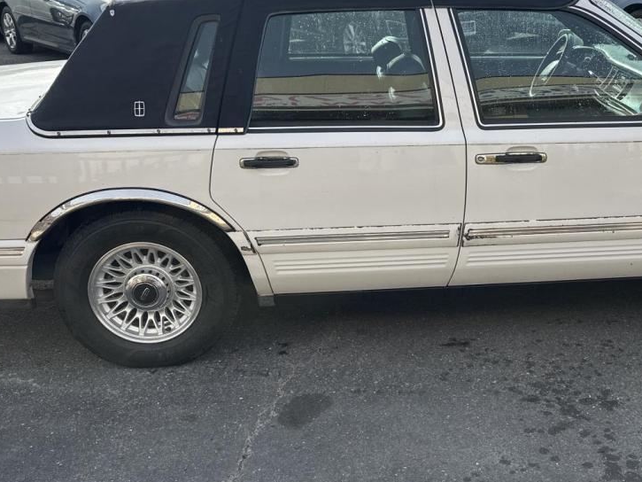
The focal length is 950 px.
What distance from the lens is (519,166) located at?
13.2ft

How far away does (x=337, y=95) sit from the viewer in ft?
13.6

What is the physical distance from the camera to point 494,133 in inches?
159

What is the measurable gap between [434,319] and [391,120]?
1169 millimetres

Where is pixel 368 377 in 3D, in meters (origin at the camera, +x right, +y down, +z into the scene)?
(0.22, 0.61, 4.26)

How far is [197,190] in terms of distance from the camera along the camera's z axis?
13.6 feet

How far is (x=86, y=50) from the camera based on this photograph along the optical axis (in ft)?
13.9

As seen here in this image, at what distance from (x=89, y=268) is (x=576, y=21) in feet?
7.89

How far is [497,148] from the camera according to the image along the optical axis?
13.2 ft

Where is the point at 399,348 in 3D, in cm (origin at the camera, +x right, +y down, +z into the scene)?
(38, 51, 451)

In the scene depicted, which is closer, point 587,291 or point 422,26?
point 422,26

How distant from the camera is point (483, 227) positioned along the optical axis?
412cm

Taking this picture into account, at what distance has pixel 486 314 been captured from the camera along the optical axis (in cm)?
479

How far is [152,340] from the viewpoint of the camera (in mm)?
4438

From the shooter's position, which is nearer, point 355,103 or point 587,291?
point 355,103

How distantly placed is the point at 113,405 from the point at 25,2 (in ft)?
36.0

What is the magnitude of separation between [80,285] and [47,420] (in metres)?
0.58

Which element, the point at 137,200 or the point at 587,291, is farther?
the point at 587,291

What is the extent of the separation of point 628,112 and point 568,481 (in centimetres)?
167

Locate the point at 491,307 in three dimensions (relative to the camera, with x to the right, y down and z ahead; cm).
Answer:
(88, 35, 486)

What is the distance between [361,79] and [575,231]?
1155 mm
